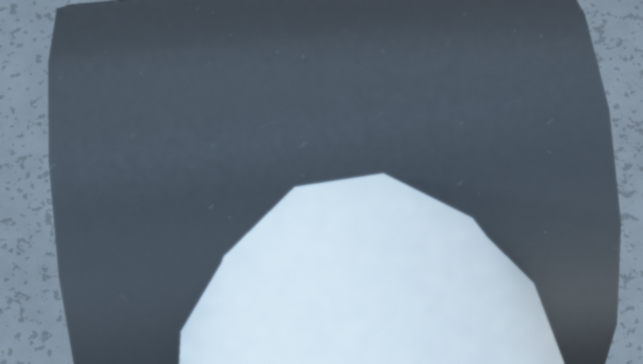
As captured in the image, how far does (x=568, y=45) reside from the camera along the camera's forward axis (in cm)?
26.3

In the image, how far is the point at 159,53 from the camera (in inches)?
10.29

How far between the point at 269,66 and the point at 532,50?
0.188ft

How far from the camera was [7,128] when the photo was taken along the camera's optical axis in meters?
0.830

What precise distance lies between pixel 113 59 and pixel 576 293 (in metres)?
0.112

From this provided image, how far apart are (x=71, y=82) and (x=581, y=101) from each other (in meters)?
0.109

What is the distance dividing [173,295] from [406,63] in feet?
0.230

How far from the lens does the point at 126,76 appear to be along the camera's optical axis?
10.19 inches

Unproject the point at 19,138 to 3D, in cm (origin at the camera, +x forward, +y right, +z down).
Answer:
(82.6, -20.7, -3.0)

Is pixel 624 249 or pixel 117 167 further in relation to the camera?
pixel 624 249

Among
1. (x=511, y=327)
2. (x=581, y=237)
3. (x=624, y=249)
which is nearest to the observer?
(x=511, y=327)

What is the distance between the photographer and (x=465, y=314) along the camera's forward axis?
9.08 inches

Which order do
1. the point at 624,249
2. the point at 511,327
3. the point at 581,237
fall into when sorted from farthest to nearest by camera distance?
the point at 624,249 > the point at 581,237 > the point at 511,327

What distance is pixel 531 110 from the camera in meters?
0.255

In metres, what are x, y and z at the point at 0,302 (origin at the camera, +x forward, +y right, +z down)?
(0.769, -0.205, 0.077)

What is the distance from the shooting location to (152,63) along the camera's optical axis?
0.854 ft

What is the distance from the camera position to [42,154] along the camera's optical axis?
82.0 cm

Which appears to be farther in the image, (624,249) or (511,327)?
(624,249)

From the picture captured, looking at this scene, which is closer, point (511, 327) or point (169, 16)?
point (511, 327)

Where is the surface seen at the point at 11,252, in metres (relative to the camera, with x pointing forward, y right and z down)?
(0.786, -0.202, 0.046)

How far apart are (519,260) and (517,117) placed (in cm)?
3.0

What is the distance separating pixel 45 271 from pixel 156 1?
0.528m

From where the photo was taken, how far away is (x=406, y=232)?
0.792 feet
